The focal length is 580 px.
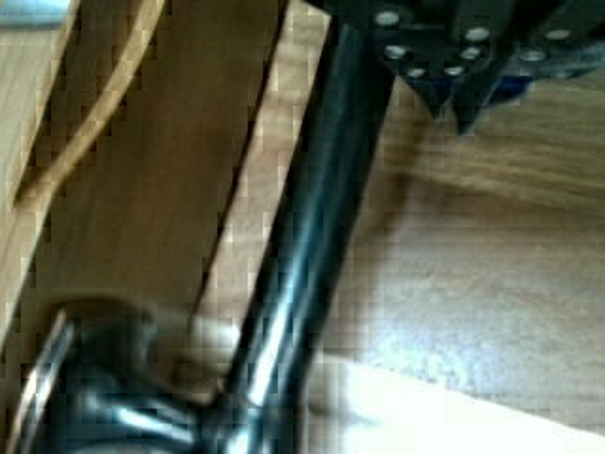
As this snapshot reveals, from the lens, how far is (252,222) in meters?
0.225

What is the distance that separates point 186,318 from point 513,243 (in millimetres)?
122

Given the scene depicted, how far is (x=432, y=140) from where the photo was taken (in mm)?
215

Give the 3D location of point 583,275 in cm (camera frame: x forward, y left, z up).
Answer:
(19.6, -9.6, -1.7)

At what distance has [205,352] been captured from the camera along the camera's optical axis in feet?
0.717

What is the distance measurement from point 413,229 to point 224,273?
0.073m

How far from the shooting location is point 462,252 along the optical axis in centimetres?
20.7

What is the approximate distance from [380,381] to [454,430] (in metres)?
0.030

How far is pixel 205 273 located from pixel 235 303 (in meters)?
0.016

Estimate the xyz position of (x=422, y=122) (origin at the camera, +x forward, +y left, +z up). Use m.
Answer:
(0.217, -0.045, 0.040)

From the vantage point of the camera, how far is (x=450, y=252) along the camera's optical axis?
0.208 metres

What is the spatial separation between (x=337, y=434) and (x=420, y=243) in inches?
2.92

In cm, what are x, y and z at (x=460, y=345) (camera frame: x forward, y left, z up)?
(20.2, -5.5, -4.1)

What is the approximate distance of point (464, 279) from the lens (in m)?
0.205

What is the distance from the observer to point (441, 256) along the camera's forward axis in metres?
0.208

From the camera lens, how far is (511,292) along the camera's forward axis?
0.201 metres

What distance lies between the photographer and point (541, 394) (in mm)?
192

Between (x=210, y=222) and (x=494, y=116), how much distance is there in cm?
11.2
